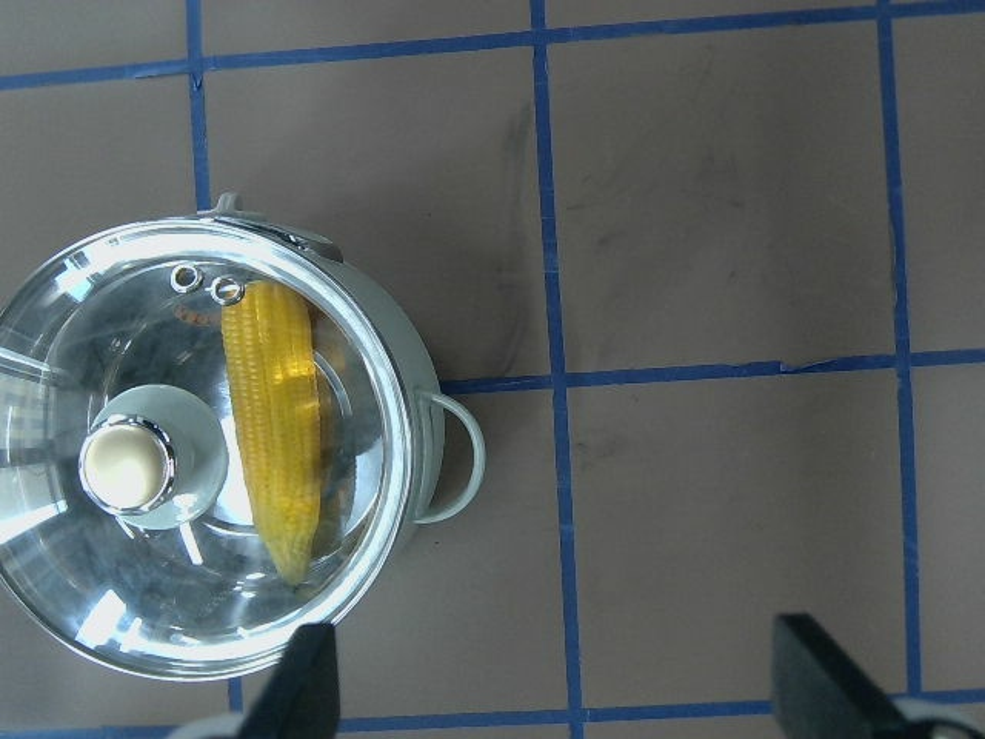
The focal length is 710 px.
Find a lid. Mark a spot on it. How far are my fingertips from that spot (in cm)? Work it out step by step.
Where the fingertips would meet: pixel (550, 632), depth ≈ 16.0 cm
Lid: pixel (154, 616), depth ≈ 39.5 cm
Forward = object depth - fingertip depth = 39.5 - 16.0 = 23.5 cm
Right of the fingertips ≈ -20.4 cm
Down from the fingertips ≈ 8.0 cm
Straight-line distance = sqrt(forward^2 + right^2 + down^2) = sqrt(23.5^2 + (-20.4)^2 + 8.0^2) = 32.1 cm
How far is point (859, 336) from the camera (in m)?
0.484
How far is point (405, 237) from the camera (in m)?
0.493
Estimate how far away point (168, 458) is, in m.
0.313
